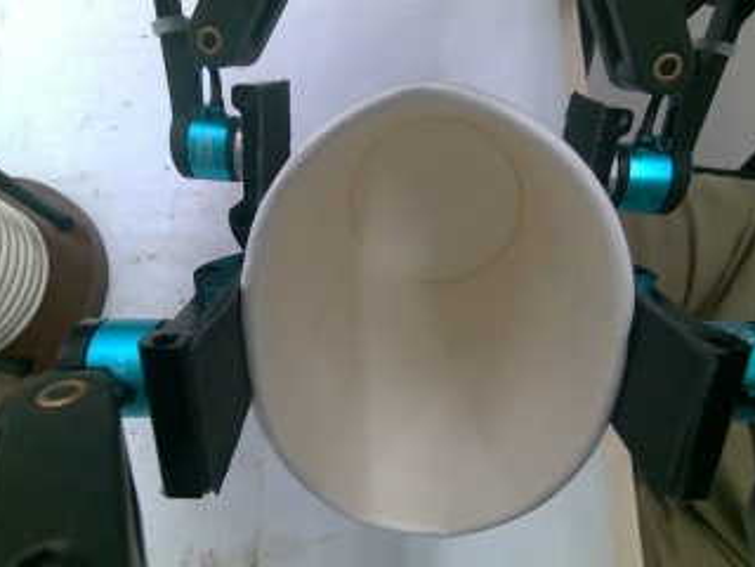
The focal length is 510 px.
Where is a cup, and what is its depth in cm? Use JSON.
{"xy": [437, 320], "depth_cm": 12.8}
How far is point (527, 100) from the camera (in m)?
0.256
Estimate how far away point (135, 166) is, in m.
0.251
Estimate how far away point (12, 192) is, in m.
0.197
